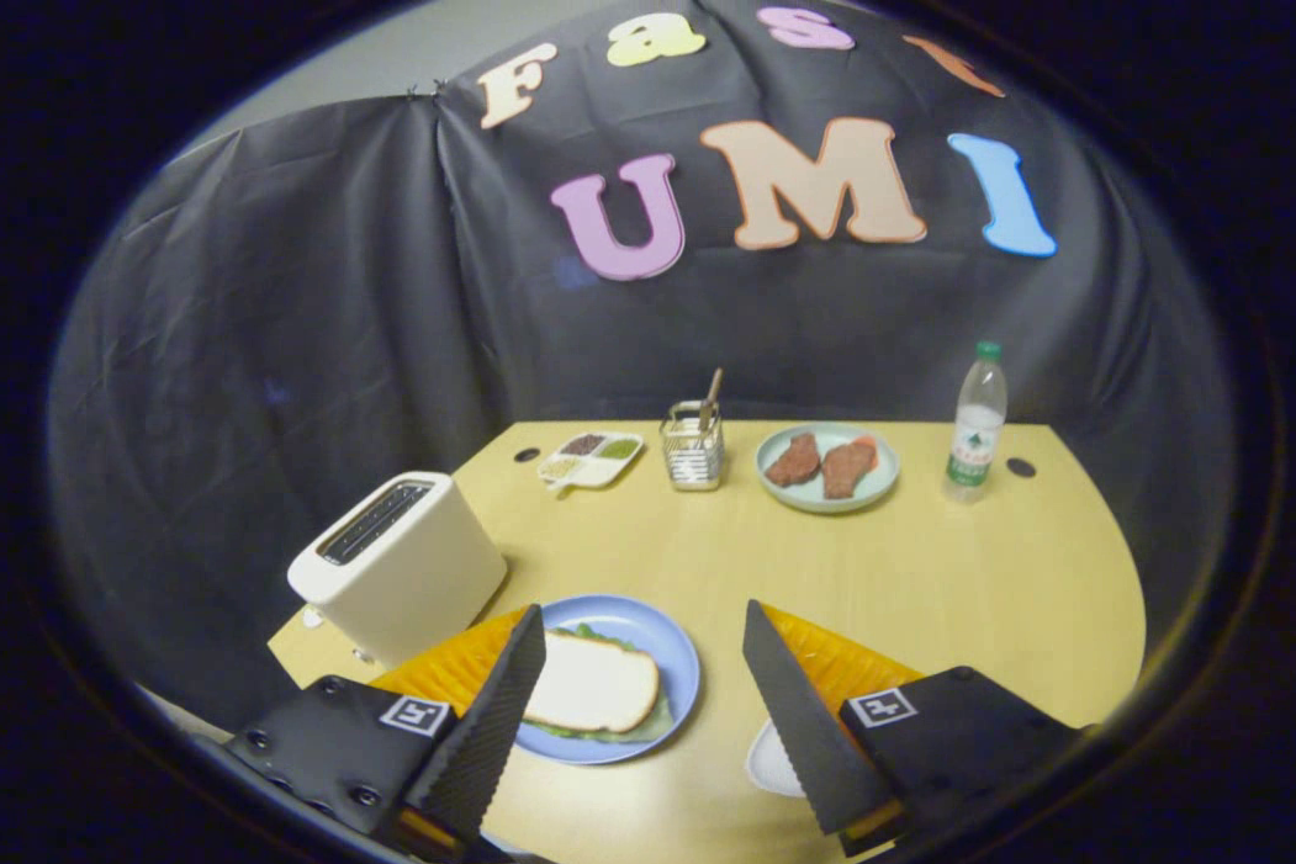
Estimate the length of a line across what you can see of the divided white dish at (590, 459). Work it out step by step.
True size ~ 17.0 cm
Edge pixels: (537, 466), (637, 455)
Apparent size = sqrt((637 - 537)**2 + (466 - 455)**2) = 101 px
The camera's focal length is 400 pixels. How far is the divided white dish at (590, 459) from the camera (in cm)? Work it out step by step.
Depth = focal length * true size / apparent size = 400 * 17.0 / 101 = 67.3 cm
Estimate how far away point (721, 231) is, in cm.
59.7
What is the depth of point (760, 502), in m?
0.511
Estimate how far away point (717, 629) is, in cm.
34.5
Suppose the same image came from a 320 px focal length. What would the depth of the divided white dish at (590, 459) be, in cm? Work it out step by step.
Depth = focal length * true size / apparent size = 320 * 17.0 / 101 = 53.9 cm
